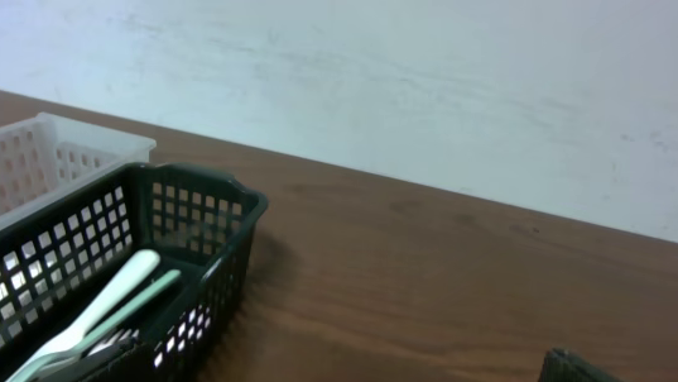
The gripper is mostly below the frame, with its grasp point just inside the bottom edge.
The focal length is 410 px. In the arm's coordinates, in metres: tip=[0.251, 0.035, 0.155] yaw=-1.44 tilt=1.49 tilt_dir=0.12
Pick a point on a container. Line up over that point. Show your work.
Container: pixel (23, 280)
Spot straight below the gripper: below the image
Offset right in the image ≈ -0.192 m
Offset up in the image ≈ 0.137 m
Image right, in the arm's axes = (cos(yaw), sin(yaw)) = (cos(-1.44), sin(-1.44)) = (0.130, -0.991)
Image up, in the arm's axes = (-sin(yaw), cos(yaw)) = (0.991, 0.130)
Move = offset right * image right + offset up * image up = -0.192 * (0.130, -0.991) + 0.137 * (0.991, 0.130) = (0.111, 0.208) m
Goal = tip + move = (0.251, 0.035) + (0.111, 0.208) = (0.362, 0.243) m
Length of the move = sqrt(0.111^2 + 0.208^2) = 0.236 m
Lined up to begin with (within 0.02 m)? 0.236 >= 0.02, so no
